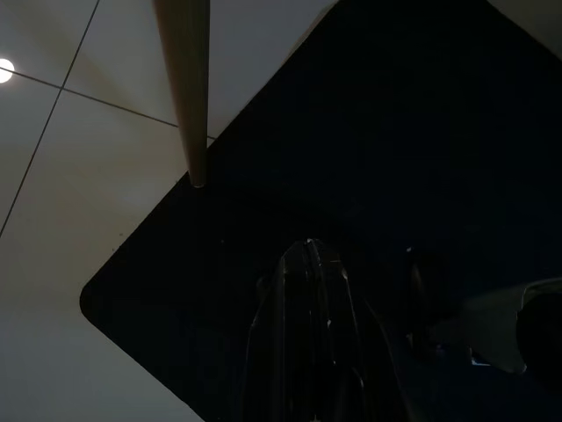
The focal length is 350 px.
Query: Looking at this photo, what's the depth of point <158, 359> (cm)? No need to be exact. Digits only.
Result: 61
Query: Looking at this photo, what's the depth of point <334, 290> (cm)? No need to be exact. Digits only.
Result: 8
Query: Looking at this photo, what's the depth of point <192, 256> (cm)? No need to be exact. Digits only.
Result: 63
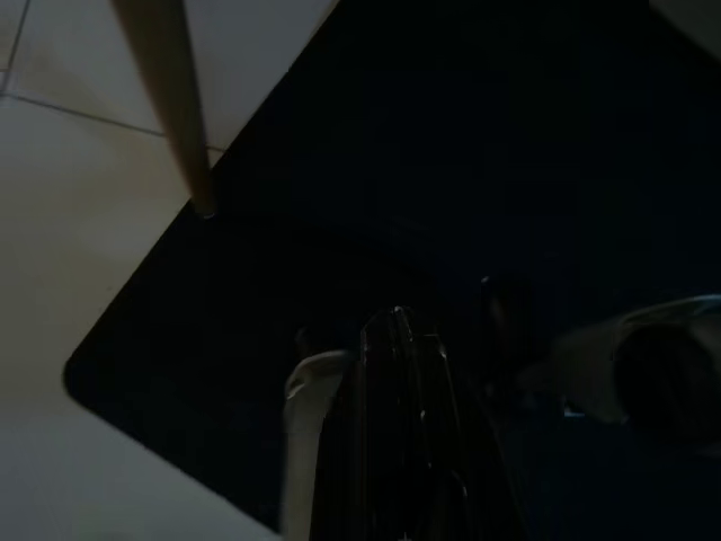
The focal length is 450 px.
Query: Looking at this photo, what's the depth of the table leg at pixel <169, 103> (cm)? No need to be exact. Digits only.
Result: 37
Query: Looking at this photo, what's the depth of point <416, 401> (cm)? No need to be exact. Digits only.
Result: 7
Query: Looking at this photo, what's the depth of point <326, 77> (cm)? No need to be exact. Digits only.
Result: 65
